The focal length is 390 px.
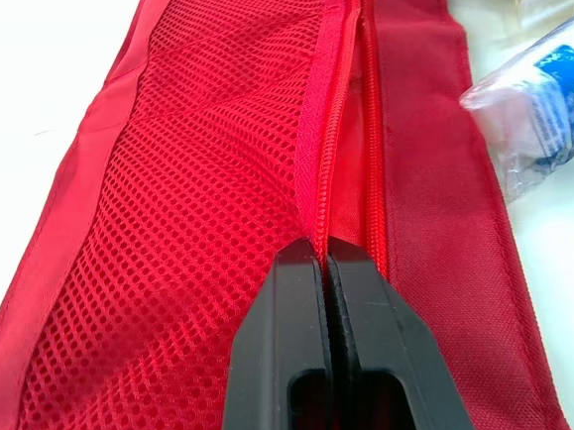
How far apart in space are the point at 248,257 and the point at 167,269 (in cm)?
2.6

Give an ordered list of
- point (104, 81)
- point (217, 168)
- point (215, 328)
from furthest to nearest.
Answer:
point (104, 81) → point (217, 168) → point (215, 328)

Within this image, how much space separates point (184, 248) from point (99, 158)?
7.7cm

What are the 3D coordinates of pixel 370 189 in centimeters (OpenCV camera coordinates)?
(2.4, -0.7, 11.5)

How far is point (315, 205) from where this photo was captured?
0.102 meters

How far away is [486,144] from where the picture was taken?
13.0cm

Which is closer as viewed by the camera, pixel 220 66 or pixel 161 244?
pixel 161 244

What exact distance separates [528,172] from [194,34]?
0.504ft

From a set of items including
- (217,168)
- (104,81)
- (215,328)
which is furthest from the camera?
(104,81)

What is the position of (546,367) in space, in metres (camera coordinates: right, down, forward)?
(0.063, 0.037, 0.095)

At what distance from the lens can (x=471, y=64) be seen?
152mm

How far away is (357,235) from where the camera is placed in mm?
108

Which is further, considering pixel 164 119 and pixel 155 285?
pixel 164 119

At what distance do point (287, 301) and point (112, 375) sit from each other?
0.071 meters

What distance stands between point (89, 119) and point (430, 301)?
0.176m

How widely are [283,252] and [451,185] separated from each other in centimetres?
6.7

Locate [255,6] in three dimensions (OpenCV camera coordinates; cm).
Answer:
(-1.5, -9.6, 17.5)

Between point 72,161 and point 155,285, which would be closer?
point 155,285

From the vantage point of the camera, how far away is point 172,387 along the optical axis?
99mm

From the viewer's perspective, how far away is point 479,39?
157 mm

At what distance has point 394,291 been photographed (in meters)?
0.069

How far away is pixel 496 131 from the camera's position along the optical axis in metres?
0.123

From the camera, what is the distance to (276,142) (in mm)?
124
